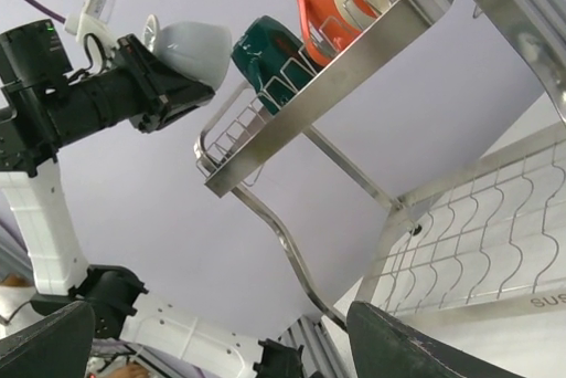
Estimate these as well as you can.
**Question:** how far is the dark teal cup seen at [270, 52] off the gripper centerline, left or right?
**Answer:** Right by 2.0 in

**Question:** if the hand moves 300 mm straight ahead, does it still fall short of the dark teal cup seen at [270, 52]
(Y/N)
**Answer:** Y

